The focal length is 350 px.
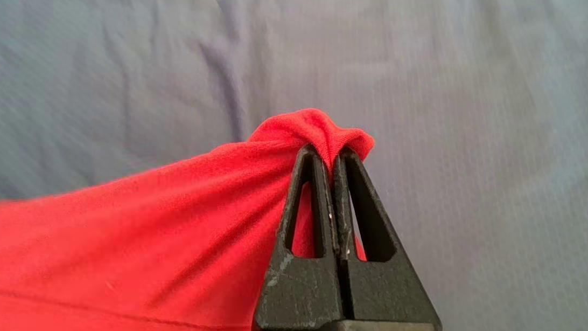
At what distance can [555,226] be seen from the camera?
0.24 meters

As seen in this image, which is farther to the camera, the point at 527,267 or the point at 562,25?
the point at 562,25

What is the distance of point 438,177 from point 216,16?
0.27m

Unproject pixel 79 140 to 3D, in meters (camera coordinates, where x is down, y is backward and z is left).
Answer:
(-0.021, -0.291, 0.181)

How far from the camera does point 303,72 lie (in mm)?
322

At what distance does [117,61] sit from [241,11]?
13.3 centimetres

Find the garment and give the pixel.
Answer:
(165, 228)

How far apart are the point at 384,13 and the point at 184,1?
0.698 ft

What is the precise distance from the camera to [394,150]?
0.915 feet

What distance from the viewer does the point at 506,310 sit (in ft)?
0.71

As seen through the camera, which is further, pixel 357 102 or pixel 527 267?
pixel 357 102

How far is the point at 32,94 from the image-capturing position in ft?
1.03

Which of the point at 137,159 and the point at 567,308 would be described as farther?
the point at 137,159

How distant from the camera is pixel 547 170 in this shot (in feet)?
0.87

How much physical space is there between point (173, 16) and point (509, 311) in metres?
0.39

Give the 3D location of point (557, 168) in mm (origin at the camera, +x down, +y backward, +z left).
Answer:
(2, -265, -204)

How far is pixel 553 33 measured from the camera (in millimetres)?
338

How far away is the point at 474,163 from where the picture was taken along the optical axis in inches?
10.65
